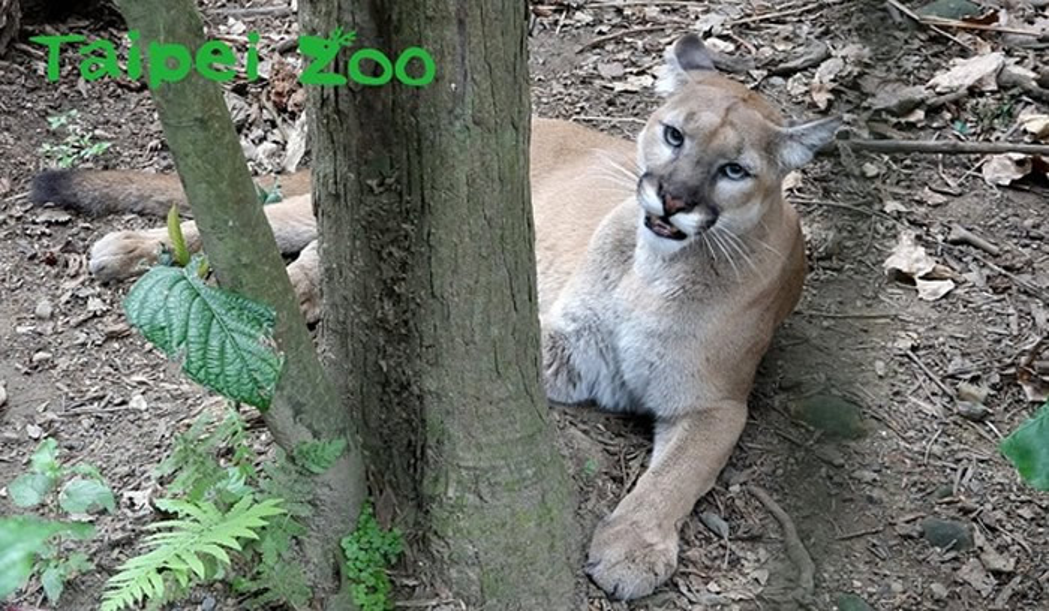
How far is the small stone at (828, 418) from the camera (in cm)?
368.2
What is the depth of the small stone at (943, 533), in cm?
327.3
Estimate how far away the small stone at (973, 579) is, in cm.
318.4
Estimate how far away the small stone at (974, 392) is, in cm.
375.3
